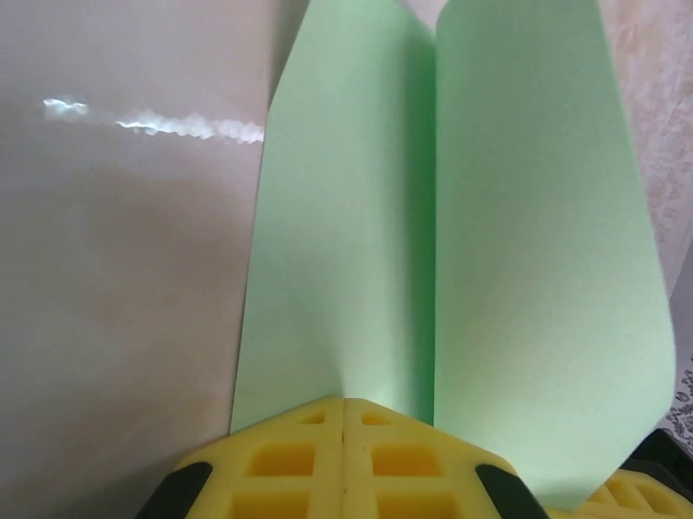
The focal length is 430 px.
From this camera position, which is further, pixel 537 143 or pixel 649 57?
pixel 649 57

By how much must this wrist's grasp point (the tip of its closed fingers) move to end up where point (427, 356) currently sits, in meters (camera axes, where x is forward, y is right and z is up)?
(0.021, 0.023, 0.009)

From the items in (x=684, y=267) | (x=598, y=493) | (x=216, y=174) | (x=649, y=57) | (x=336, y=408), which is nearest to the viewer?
(x=216, y=174)

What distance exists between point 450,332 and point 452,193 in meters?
0.03

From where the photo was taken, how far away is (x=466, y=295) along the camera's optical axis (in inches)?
3.47

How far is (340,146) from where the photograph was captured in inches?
2.88

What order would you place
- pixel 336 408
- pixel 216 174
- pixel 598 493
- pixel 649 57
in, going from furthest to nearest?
1. pixel 649 57
2. pixel 598 493
3. pixel 336 408
4. pixel 216 174

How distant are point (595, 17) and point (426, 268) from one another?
0.194 feet

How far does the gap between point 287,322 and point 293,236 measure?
1.6 cm

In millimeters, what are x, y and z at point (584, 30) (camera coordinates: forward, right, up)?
(67, 39, 37)

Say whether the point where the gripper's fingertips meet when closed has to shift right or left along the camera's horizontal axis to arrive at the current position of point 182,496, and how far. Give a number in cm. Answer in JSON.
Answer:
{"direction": "left", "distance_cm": 2.1}

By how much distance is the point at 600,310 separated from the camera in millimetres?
76

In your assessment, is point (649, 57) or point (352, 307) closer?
point (352, 307)

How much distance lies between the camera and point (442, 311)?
96 mm

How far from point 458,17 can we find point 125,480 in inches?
3.84

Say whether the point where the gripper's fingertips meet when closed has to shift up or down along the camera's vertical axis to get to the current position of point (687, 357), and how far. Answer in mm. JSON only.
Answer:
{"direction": "down", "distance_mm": 93}

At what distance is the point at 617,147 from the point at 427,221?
0.04 metres

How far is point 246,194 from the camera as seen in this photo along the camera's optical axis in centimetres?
6.2

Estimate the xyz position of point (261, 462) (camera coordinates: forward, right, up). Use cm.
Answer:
(7.0, -1.3, -3.3)

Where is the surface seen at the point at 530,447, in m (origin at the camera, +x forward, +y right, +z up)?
(0.089, 0.040, -0.039)

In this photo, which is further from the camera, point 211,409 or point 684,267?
point 684,267

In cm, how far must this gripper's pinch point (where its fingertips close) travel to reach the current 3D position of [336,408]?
1.2

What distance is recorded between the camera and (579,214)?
0.07 meters

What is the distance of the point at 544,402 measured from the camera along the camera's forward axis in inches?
3.32

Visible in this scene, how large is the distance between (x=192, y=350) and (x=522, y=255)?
0.197ft

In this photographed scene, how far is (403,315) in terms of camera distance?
10.1 cm

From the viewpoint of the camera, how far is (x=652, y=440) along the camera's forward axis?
5.98 inches
